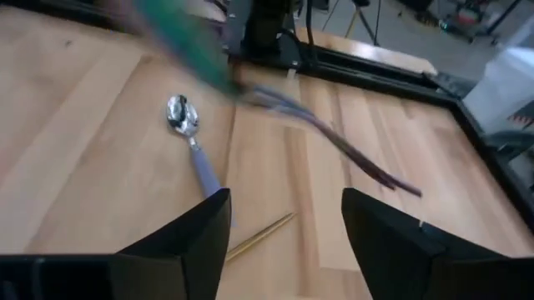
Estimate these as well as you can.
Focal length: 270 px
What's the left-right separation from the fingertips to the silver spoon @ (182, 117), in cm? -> It comes to 10.4 centimetres to the left.
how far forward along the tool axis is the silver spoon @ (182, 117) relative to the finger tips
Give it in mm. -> Around 200 millimetres forward.
